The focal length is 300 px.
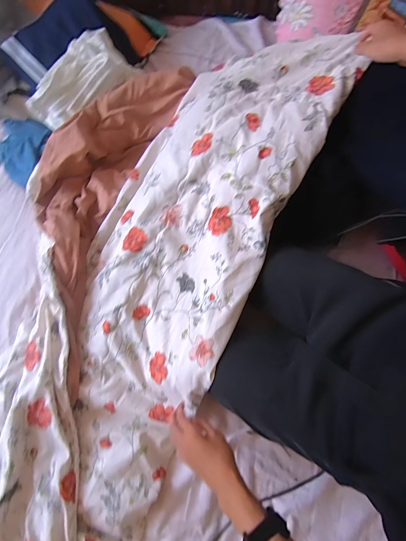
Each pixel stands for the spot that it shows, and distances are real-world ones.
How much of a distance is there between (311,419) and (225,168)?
478 millimetres

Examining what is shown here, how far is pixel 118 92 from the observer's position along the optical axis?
0.698m

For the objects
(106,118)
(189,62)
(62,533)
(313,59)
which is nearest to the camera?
(62,533)

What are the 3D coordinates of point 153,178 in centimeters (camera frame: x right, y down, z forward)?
(-11.1, -20.3, 67.1)

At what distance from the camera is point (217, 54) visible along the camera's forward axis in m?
0.811

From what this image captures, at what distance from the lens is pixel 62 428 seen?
23.71 inches

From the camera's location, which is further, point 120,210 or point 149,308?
point 120,210

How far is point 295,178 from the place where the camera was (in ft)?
1.945

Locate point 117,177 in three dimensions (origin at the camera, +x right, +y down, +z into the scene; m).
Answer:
(-0.213, -0.232, 0.752)

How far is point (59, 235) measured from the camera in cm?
64.5

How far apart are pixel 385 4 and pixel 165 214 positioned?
0.691 m

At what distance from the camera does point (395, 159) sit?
54.5cm

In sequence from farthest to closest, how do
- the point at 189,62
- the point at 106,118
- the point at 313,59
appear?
1. the point at 189,62
2. the point at 106,118
3. the point at 313,59

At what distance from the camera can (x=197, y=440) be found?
49.7cm

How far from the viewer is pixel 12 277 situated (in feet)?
2.424

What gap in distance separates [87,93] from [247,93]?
0.371m

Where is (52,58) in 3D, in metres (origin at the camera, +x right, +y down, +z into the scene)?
(-0.354, -0.499, 0.713)

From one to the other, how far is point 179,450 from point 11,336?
46.6 centimetres

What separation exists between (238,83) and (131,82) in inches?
10.10

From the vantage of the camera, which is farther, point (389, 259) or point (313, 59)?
point (389, 259)

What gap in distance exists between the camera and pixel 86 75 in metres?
0.693

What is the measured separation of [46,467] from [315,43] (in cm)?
102.8

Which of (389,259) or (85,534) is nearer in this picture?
(85,534)
